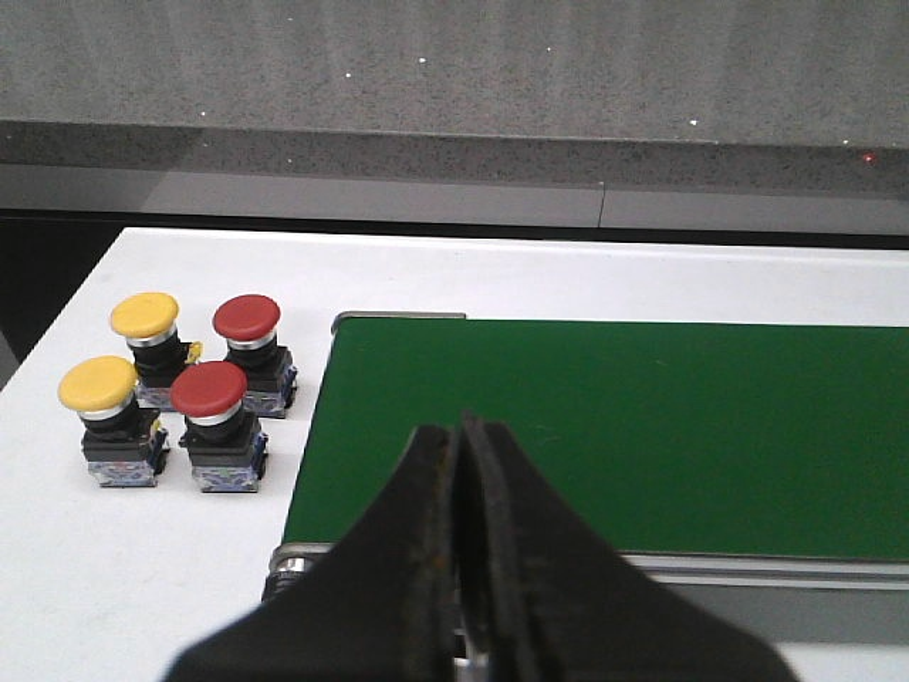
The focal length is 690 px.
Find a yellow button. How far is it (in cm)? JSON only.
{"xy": [95, 384], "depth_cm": 36.3}
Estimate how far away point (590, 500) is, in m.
0.317
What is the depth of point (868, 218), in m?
0.568
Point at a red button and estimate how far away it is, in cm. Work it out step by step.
Location: (206, 390)
Edges: (171, 389), (245, 389)
Size in the image = 245 - 171 = 74 px
Real size: about 3.7 cm
Depth = focal length * real size / size in the image = 690 * 3.7 / 74 = 34.5 cm
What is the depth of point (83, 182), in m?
0.601
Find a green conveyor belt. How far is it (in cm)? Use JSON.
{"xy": [715, 439], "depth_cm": 34.2}
